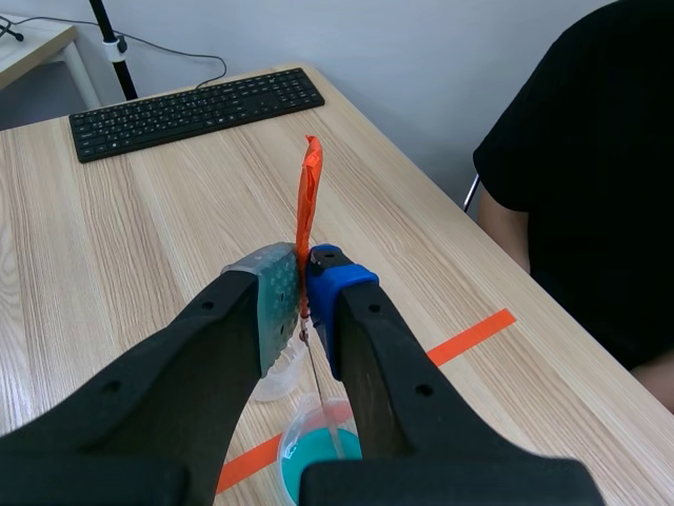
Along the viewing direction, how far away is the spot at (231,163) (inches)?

Roughly 25.7 in from the viewpoint.

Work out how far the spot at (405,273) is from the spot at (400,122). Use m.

Somewhere around 0.494 m.

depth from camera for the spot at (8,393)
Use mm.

Depth: 415 mm.

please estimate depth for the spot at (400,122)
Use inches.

About 36.0 in from the camera.

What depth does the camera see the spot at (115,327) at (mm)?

About 468 mm from the camera.

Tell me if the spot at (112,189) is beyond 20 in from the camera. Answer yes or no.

yes

